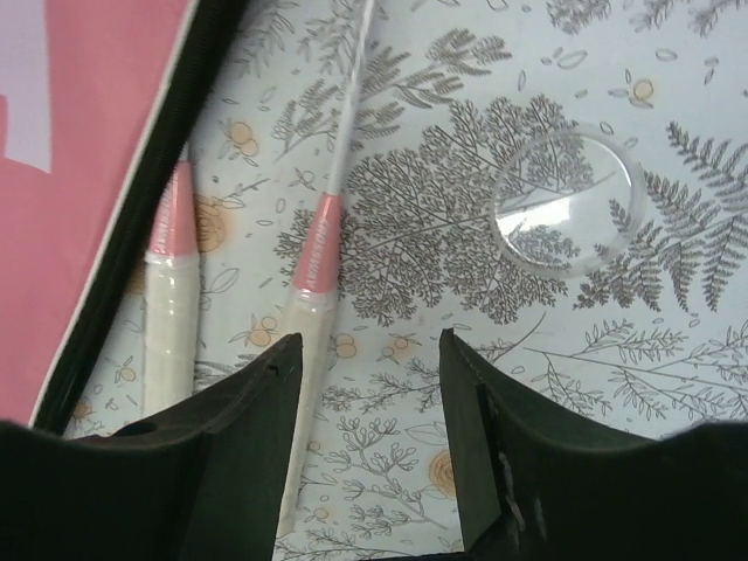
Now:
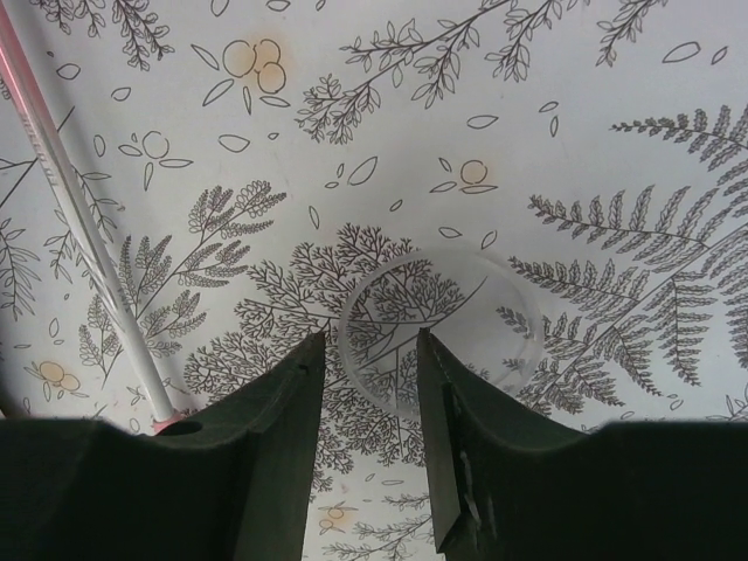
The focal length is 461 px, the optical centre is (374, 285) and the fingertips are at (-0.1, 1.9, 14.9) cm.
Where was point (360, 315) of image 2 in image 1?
[514, 169]
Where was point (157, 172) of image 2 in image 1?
[430, 1]
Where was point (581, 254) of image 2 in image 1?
[683, 177]
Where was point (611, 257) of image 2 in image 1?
[701, 188]
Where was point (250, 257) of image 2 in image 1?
[459, 94]
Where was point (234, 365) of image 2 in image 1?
[396, 178]
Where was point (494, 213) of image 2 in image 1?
[642, 125]
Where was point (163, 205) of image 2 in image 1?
[418, 27]
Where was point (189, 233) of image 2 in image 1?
[425, 57]
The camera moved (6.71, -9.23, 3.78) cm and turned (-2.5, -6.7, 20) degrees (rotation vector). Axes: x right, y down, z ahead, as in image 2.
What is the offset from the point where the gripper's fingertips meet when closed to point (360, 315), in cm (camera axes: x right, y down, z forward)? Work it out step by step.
Match in image 1: (514, 169)
Lens distortion: small
Corrected for the turn = (514, 169) rotated by (2.5, 6.7, -20) degrees = (521, 90)
Disparity in y = 90 - 315 = -225 px
Pixels from centre = 90 - 285 = -195 px
Depth = (focal length * move down - pixels from centre * move ahead) / disparity = (461 * (-9.23) - (-195) * 3.78) / (-225) = (-4255.03 - (-737.1)) / (-225) = -3517.93 / (-225) = 15.6 cm
Right of the camera = (x - centre x) * depth / focal length = (360 - 374) * 15.6 / 461 = -0.5 cm
Down from the camera = (y - centre y) * depth / focal length = (315 - 285) * 15.6 / 461 = 1.0 cm
From the fingertips = (right, down, depth) - fingertips = (-0.5, 1.0, 15.6) - (-0.1, 1.9, 14.9) = (-0.4, -0.9, 0.7) cm
Between the fingers? maybe
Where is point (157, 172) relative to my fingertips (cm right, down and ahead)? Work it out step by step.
Match in image 1: (430, 1)
Lens distortion: small
Corrected for the turn = (430, 1) rotated by (2.5, 6.7, -20) degrees = (378, -41)
Disparity in x = 378 - 157 = 221 px
Pixels from centre = 378 - 374 = 4 px
Depth = (focal length * move right - pixels from centre * move ahead) / disparity = (461 * 6.71 - 4 * 3.78) / 221 = (3093.31 - 15.12) / 221 = 3078.19 / 221 = 13.9 cm
Right of the camera = (x - centre x) * depth / focal length = (157 - 374) * 13.9 / 461 = -6.5 cm
Down from the camera = (y - centre y) * depth / focal length = (172 - 285) * 13.9 / 461 = -3.4 cm
From the fingertips = (right, down, depth) - fingertips = (-6.5, -3.4, 13.9) - (-0.1, 1.9, 14.9) = (-6.4, -5.3, -1.0) cm
Between the fingers? no
